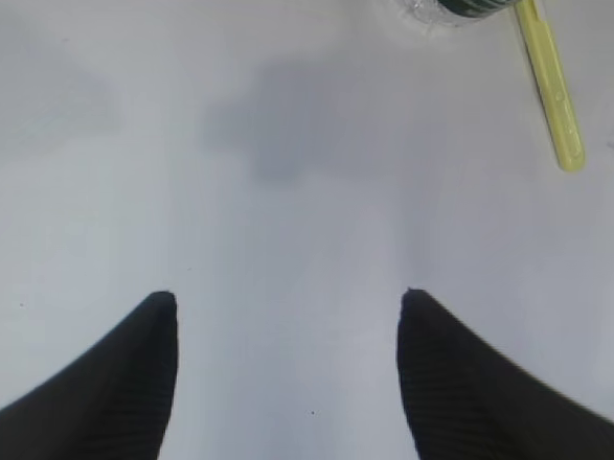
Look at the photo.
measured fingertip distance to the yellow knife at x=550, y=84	9.6 inches
